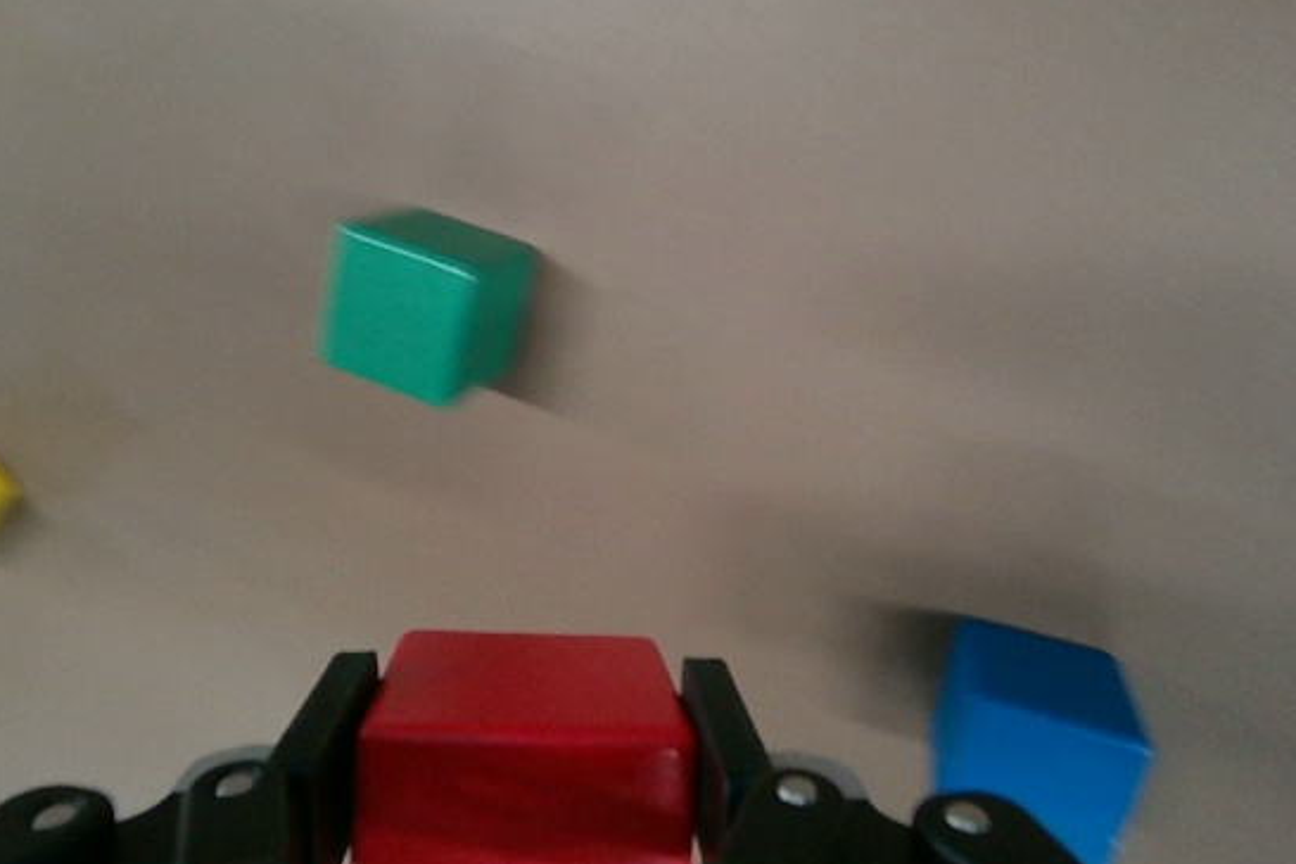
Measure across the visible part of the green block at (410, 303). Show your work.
Physical size ~ 6.7 cm
Edge pixels: (331, 287), (521, 327)
Size in pixels = sqrt((521 - 331)**2 + (327 - 287)**2) = 194 px
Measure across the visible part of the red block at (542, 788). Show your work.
Physical size ~ 5.0 cm
Edge pixels: (357, 783), (694, 793)
Size in pixels = sqrt((694 - 357)**2 + (793 - 783)**2) = 337 px
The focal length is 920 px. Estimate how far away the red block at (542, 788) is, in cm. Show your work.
Depth = focal length * physical size / size in pixels = 920 * 5.0 / 337 = 13.6 cm
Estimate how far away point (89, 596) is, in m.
0.437
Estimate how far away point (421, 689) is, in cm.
14.7
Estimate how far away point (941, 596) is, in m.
0.311
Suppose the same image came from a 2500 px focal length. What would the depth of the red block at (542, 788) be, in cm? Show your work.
Depth = focal length * physical size / size in pixels = 2500 * 5.0 / 337 = 37.1 cm
